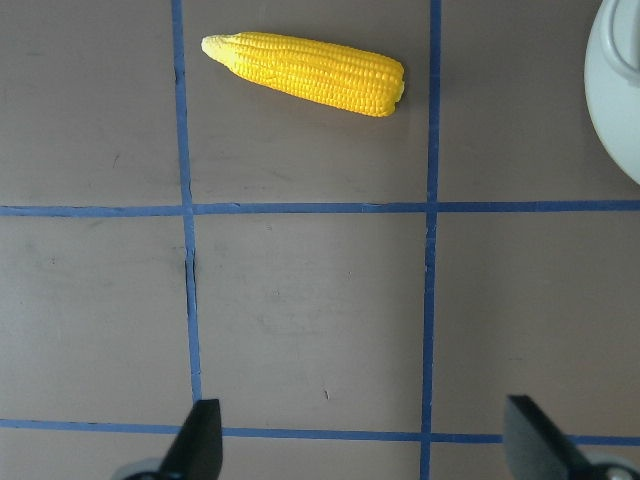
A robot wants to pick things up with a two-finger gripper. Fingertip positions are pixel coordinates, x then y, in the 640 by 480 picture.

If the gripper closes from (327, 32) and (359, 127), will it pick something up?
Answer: Yes

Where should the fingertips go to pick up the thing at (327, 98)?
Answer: [[292, 108], [312, 31]]

